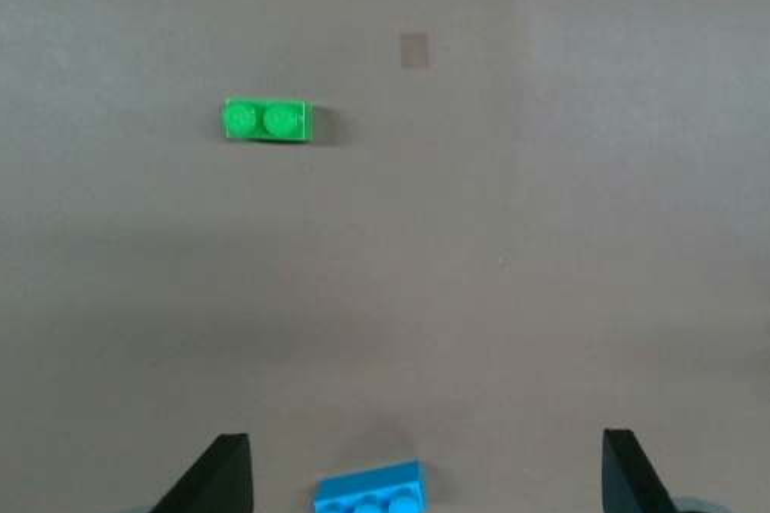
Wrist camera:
Operator: sideways offset the block @ column 362, row 501 vs gripper
Use a full sentence.
Robot: I need to move sideways to line up with the block @ column 362, row 501, and the move is 0.083 m to the left.
Operator: Is the separation between the green brick @ column 280, row 120 and the tool tip below 0.6 m? (Y/N)
Robot: Y
Operator: Up or down from the gripper's aim in the wrist cam: how far to the block @ column 362, row 501? Use a full sentence.
Robot: Seen from the wrist camera, the block @ column 362, row 501 sits off the gripper axis vertically, at 0.220 m down.
Operator: The block @ column 362, row 501: how far in front of the fingers, along the direction the hand points? Use a full sentence.
Robot: The remaining forward travel before the fingers are even with the block @ column 362, row 501 is 0.340 m.
